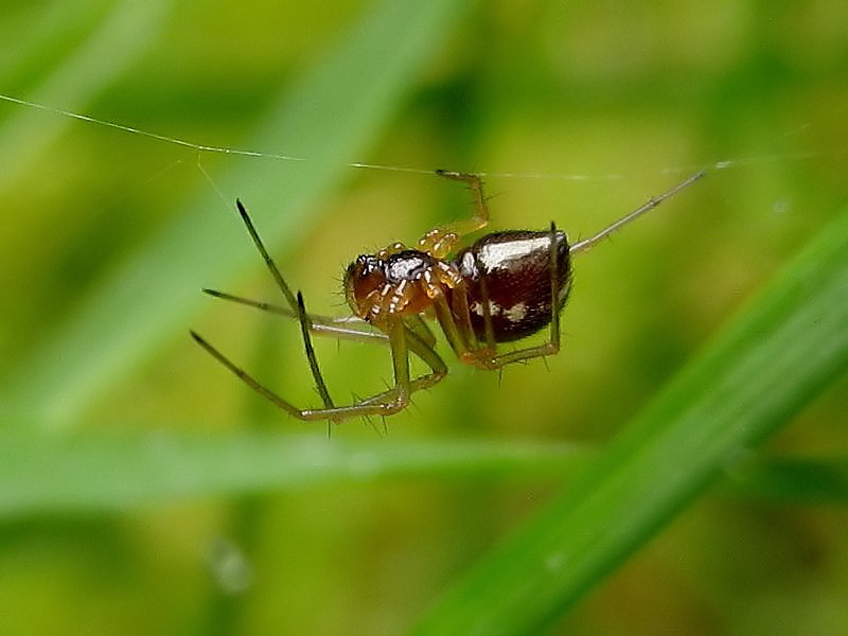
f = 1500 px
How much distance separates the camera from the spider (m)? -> 0.034 m
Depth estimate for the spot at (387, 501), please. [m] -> 0.042 m
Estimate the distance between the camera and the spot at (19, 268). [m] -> 0.043 m
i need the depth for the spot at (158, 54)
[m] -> 0.042 m
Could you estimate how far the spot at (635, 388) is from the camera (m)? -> 0.041 m
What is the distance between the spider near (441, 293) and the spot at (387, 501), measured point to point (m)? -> 0.010 m
